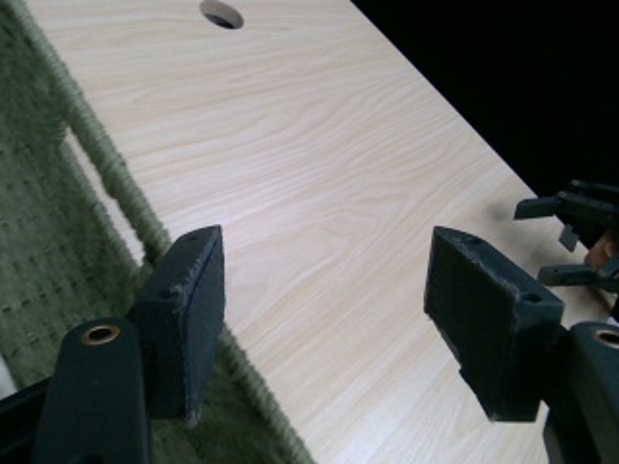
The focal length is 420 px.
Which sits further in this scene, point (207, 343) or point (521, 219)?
point (521, 219)

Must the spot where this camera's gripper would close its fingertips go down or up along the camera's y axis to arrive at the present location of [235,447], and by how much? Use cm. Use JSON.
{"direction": "down", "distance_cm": 8.1}

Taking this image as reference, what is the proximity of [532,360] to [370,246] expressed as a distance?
0.967 feet

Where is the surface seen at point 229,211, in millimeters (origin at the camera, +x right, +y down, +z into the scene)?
(-61, -15, 317)

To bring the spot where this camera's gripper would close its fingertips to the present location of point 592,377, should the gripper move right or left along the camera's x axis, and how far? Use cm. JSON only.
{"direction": "right", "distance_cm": 3.5}

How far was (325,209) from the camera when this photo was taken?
1.203ft

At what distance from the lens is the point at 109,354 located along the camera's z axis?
0.06m

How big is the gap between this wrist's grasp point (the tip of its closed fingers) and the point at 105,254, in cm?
14.0

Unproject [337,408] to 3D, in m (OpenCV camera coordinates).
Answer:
(0.018, 0.116, 0.275)

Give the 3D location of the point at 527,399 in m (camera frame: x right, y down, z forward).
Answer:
(0.039, 0.030, 0.076)

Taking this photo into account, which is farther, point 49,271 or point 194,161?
point 194,161

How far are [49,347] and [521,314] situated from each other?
228 mm

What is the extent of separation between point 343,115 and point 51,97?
320 mm

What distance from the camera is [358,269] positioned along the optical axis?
1.140ft

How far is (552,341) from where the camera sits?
0.239ft

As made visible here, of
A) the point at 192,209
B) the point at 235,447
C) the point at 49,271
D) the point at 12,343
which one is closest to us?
the point at 235,447

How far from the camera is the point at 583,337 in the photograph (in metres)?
0.07

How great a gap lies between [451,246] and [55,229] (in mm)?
240

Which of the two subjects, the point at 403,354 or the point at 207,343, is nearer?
the point at 207,343

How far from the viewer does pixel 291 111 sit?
414 millimetres

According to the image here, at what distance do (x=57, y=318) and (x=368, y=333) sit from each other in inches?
8.19

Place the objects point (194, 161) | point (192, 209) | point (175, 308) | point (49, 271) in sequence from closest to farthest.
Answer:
point (175, 308) < point (49, 271) < point (192, 209) < point (194, 161)

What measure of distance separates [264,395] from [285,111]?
0.32 m

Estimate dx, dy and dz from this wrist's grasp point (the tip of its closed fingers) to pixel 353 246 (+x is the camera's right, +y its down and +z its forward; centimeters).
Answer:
(3.2, 0.5, 24.5)

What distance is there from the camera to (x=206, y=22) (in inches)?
16.79

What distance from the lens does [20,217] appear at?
0.24 metres

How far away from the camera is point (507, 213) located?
0.49 m
